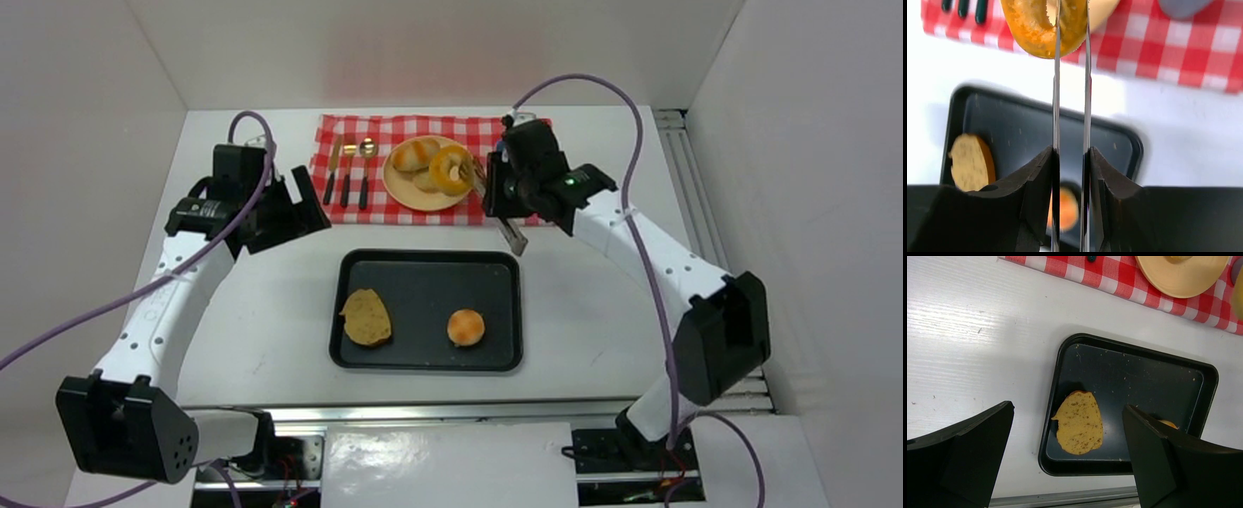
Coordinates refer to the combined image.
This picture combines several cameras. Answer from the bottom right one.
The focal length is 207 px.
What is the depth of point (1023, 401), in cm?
32.6
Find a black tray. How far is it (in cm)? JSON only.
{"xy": [1064, 350], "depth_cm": 31.4}
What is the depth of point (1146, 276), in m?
0.311
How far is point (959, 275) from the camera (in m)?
0.262
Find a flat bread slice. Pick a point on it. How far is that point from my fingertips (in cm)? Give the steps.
Where the fingertips would meet: at (1066, 406), depth ≈ 14.9 cm
Flat bread slice: at (1079, 429), depth ≈ 34.1 cm
Ahead = object depth - fingertip depth = 34.1 - 14.9 = 19.2 cm
Right of the fingertips ≈ 1.3 cm
Down from the fingertips ≈ 5.9 cm
Total distance = √(ahead² + right² + down²) = √(19.2² + 1.3² + 5.9²) = 20.1 cm
